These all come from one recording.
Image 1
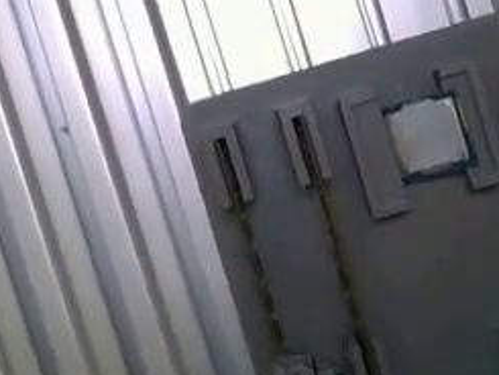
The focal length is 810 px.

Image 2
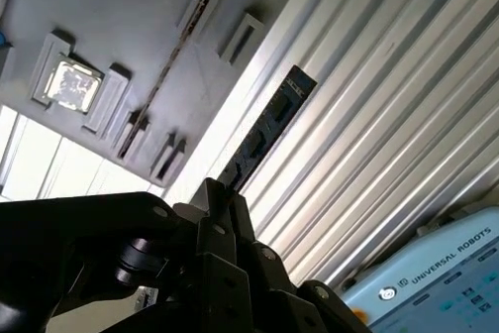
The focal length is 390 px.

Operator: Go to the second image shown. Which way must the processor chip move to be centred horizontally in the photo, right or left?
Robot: right
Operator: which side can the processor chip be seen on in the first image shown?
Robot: right
